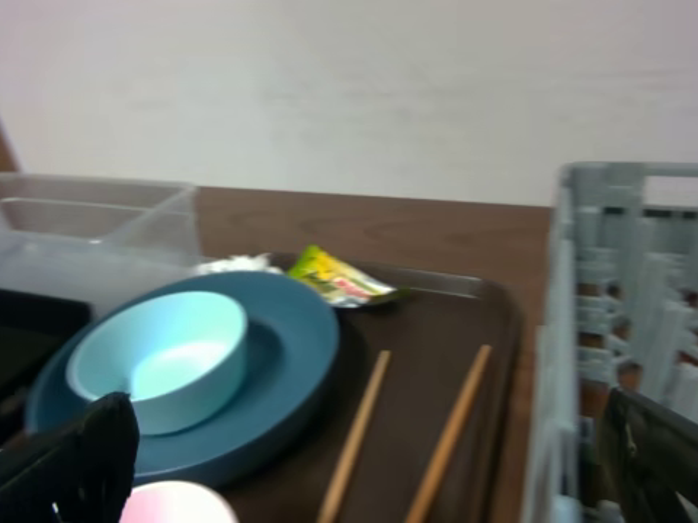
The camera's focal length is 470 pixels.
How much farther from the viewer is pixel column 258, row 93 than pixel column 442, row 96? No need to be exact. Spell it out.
ninety-seven millimetres
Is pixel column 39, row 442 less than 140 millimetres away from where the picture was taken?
yes
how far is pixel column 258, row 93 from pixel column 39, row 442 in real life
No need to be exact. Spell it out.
six hundred fifty-six millimetres
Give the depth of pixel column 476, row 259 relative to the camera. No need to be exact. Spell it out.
four hundred ninety-one millimetres
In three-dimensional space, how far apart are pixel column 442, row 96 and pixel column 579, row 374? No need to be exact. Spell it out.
three hundred eighty millimetres
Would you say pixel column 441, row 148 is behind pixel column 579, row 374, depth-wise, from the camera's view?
yes
